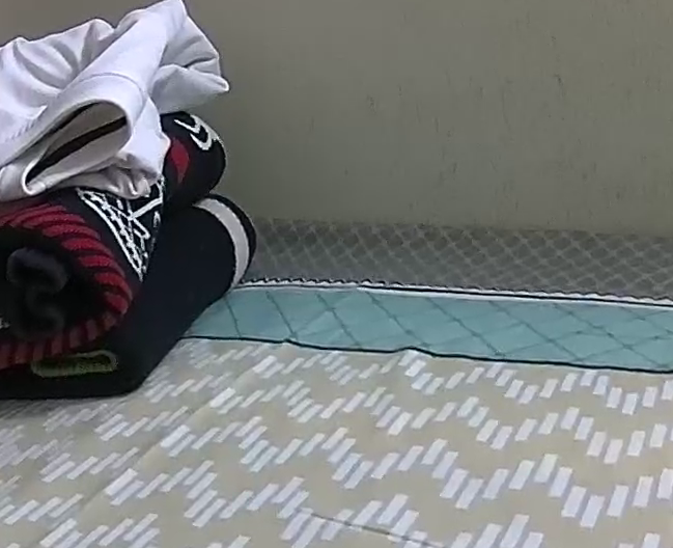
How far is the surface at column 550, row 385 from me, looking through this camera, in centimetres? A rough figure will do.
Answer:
31 centimetres
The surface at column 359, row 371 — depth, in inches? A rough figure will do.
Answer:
14 inches
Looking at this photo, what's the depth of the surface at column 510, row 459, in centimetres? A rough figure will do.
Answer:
26 centimetres
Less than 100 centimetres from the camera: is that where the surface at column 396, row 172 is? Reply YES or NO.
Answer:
YES
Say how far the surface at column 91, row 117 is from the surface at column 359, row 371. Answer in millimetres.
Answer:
174 millimetres
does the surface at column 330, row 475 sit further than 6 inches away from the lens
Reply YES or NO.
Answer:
YES
